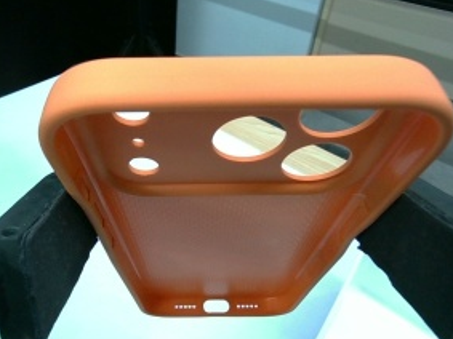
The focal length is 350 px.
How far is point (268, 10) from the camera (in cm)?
143.9
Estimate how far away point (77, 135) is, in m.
0.067
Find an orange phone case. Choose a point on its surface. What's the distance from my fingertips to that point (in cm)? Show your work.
Where the fingertips would meet: at (223, 181), depth ~ 11.2 cm
Orange phone case: at (226, 231), depth ~ 10.0 cm
Forward = object depth - fingertip depth = 10.0 - 11.2 = -1.2 cm
Right of the fingertips ~ 0.0 cm
Down from the fingertips ~ 1.4 cm
Distance = sqrt(forward**2 + right**2 + down**2) = sqrt((-1.2)**2 + 0.0**2 + 1.4**2) = 1.8 cm
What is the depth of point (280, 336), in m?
0.307
